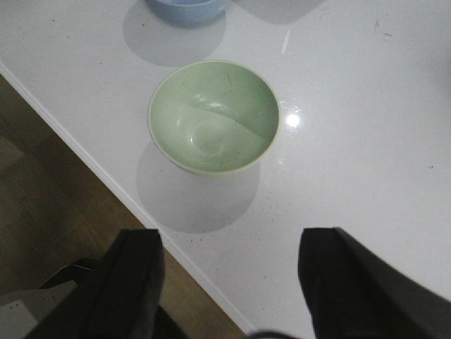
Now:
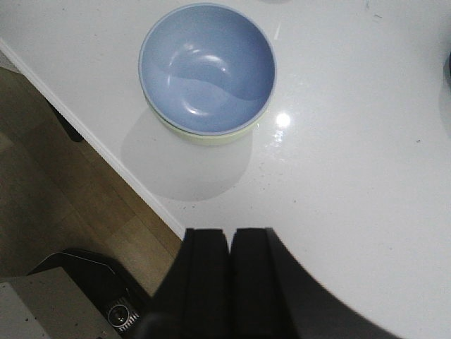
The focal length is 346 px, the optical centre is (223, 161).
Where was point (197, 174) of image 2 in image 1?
[204, 206]
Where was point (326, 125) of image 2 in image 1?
[335, 151]
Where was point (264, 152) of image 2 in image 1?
[272, 181]
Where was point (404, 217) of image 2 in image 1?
[416, 248]
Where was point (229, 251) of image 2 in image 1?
on the gripper
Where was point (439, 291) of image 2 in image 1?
out of view
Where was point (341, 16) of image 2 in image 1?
[349, 35]
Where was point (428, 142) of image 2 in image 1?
[441, 167]
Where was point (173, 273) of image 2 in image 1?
on the gripper
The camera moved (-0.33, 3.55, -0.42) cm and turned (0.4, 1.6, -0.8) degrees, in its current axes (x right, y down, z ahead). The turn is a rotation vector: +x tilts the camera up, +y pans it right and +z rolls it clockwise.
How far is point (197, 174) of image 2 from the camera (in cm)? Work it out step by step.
Match in image 1: (204, 206)
Lens distortion: small
Corrected for the turn = (204, 206) rotated by (-0.4, -1.6, 0.8) degrees = (194, 208)
Disparity in y = 208 − 174 = 34 px
Pixels from centre = 208 − 161 = 47 px
Depth = (focal length × move down − pixels from centre × move ahead) ÷ disparity = (346 × 3.55 − 47 × (-0.42)) ÷ 34 = (1228.3 − (-19.74)) ÷ 34 = 1248.04 ÷ 34 = 36.7 cm
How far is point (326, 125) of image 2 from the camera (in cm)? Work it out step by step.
Match in image 1: (335, 151)
Lens distortion: small
Corrected for the turn = (335, 151) rotated by (-0.4, -1.6, 0.8) degrees = (325, 155)
Disparity in y = 155 − 125 = 30 px
Pixels from centre = 155 − 161 = -6 px
Depth = (focal length × move down − pixels from centre × move ahead) ÷ disparity = (346 × 3.55 − (-6) × (-0.42)) ÷ 30 = (1228.3 − 2.52) ÷ 30 = 1225.78 ÷ 30 = 40.9 cm
